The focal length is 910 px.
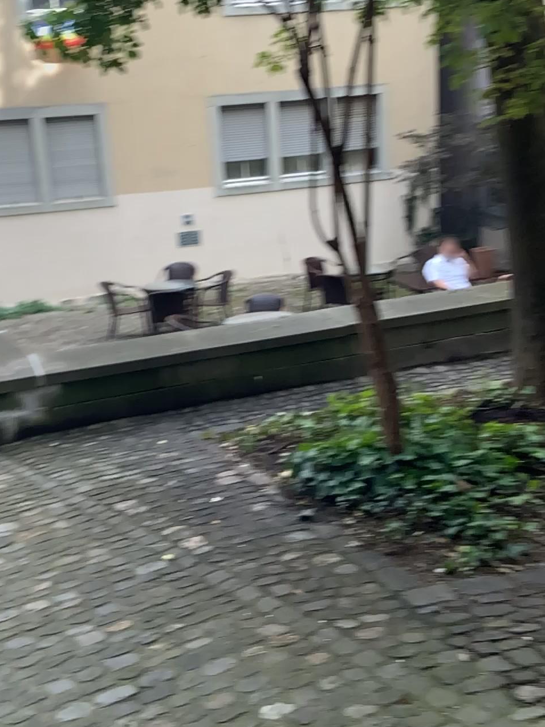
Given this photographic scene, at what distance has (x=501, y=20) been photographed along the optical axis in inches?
155

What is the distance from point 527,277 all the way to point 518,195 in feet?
1.36

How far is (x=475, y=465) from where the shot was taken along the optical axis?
411cm

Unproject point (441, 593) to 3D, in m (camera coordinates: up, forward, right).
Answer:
(-0.78, 3.19, 0.57)

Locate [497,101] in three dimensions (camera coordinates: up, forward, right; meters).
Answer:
(1.29, 4.45, 1.11)

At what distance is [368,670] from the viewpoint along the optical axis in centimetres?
274

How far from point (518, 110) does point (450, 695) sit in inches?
116

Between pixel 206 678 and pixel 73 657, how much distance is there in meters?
0.46

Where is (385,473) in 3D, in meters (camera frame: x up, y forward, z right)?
(-0.48, 4.06, 0.50)

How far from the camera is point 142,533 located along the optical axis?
391 centimetres

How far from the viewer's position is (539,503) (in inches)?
150

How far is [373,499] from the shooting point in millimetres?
3963

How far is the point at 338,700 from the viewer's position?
260 cm

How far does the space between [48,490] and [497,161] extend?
2807mm

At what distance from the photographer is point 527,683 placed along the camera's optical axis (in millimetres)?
2626

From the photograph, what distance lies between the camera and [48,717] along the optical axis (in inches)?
103
